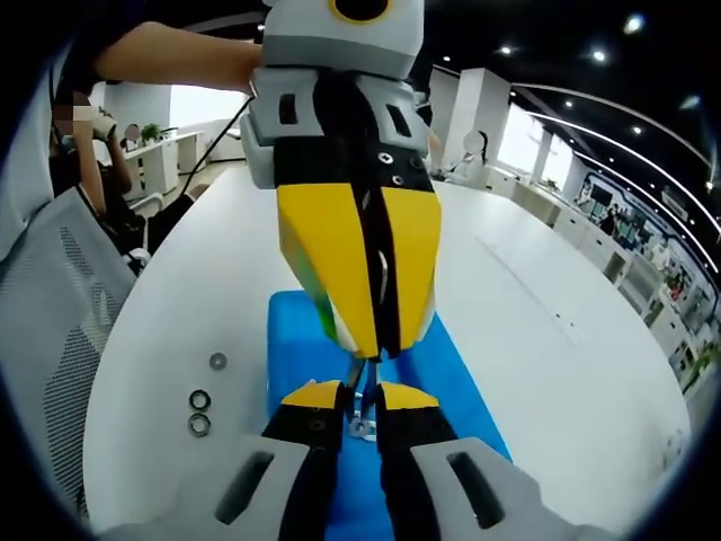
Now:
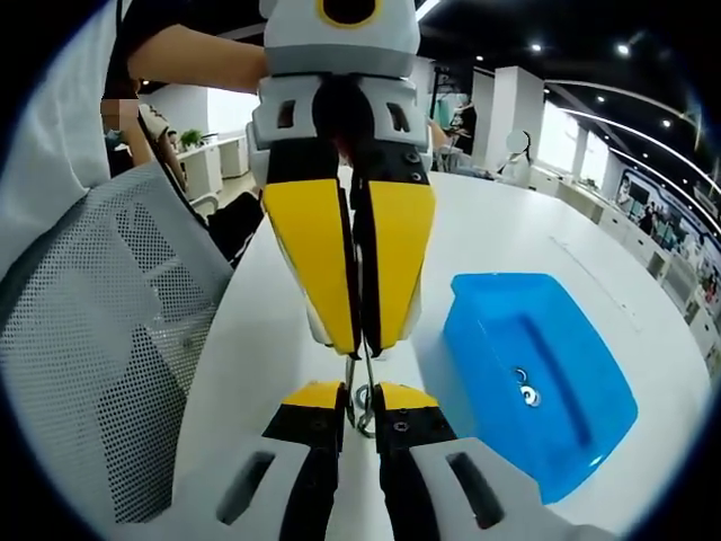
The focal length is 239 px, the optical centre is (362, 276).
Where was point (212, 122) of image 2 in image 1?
[173, 117]
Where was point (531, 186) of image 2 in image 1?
[488, 186]
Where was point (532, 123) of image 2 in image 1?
[494, 124]
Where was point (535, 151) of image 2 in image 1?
[494, 152]
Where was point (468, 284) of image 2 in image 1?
[291, 305]
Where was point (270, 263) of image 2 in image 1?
[164, 275]
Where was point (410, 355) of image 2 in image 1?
[245, 370]
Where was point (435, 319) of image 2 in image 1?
hidden
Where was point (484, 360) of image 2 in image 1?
[281, 388]
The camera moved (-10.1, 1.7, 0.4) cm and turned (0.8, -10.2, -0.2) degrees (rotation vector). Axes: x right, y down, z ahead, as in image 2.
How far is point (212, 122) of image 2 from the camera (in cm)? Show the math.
Same point in image 1: (173, 117)
Lens distortion: too large to triangulate
Depth by eye ≈ 327.1 cm
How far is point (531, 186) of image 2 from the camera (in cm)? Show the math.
Same point in image 1: (488, 186)
Lens distortion: too large to triangulate
Depth by eye ≈ 272.5 cm
